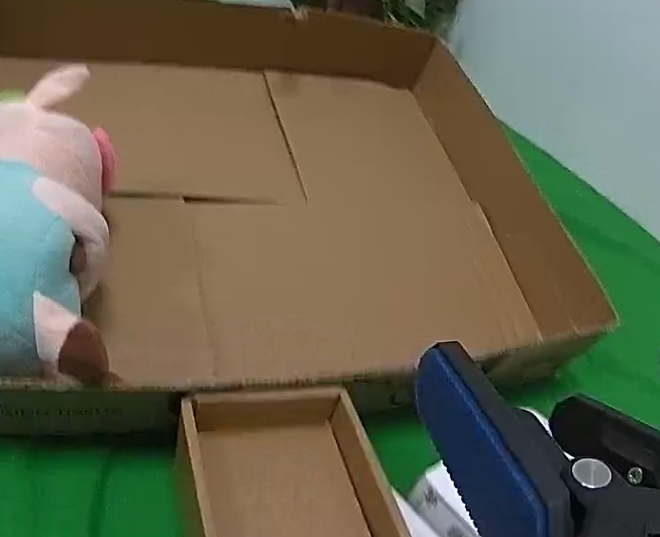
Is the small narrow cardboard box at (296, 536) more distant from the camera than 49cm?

no

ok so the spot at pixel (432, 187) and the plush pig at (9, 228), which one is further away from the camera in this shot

spot at pixel (432, 187)

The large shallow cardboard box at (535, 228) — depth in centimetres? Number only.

46.3

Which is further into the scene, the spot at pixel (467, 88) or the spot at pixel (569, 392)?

spot at pixel (467, 88)

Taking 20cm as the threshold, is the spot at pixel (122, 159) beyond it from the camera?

yes

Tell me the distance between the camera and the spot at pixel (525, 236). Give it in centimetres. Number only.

47.4

